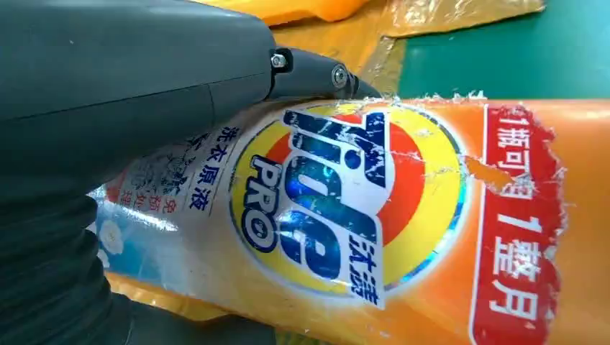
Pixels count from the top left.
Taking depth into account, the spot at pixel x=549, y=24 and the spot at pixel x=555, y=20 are 6 mm apart.
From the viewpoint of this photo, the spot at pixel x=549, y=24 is 233 mm away.
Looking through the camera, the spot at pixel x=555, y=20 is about 233 mm away.
